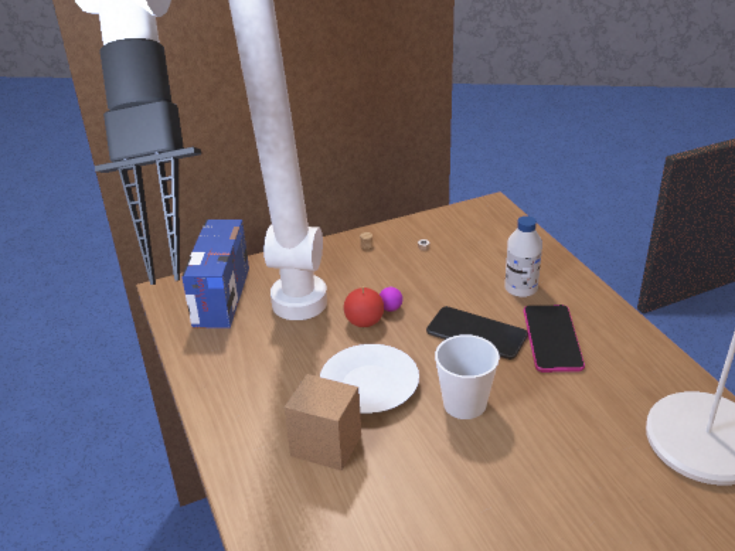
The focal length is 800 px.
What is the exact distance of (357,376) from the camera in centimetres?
119.1

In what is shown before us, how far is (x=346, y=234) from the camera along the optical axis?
150.9 cm

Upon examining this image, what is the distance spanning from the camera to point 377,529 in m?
0.979

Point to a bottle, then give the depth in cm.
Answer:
(523,258), 128.9 cm

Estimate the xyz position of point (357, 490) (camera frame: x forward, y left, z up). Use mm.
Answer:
(1027, 11, -271)

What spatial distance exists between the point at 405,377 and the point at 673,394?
15.05 inches

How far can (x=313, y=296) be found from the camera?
129.9 cm

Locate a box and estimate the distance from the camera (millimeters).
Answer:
[215,274], 1244 millimeters

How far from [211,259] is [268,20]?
0.426 m

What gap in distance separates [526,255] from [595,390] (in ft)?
0.828

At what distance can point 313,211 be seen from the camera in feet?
5.766

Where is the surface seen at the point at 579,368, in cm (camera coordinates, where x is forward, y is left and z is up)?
(117.7, -31.6, -13.9)

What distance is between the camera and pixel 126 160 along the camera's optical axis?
82.2cm

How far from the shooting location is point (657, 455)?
1.039 m

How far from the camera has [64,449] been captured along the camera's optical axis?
225.3 centimetres

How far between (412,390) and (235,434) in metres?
0.248

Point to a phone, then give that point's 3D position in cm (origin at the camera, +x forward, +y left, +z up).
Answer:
(553, 339), at (123.1, -28.8, -9.9)
